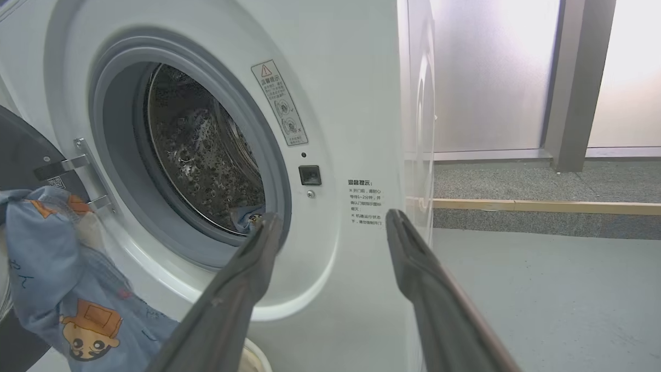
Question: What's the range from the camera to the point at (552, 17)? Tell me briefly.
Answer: The point at (552, 17) lies at roughly 920 mm from the camera.

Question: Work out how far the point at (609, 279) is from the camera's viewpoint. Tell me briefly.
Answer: In camera coordinates, the point at (609, 279) has a depth of 676 mm.

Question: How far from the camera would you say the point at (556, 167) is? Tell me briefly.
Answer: Seen from the camera, the point at (556, 167) lies at a depth of 994 mm.

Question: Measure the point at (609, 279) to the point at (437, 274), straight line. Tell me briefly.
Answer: The 3D distance between the point at (609, 279) and the point at (437, 274) comes to 952 mm.

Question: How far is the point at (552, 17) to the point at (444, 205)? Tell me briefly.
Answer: The distance of the point at (552, 17) from the point at (444, 205) is about 789 mm.

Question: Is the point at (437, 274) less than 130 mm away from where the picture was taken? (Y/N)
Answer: Y

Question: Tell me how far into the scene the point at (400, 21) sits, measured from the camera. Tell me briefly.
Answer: The range from the camera to the point at (400, 21) is 190 mm.

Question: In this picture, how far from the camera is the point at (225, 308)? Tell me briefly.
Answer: From the viewpoint of this photo, the point at (225, 308) is 70 mm away.

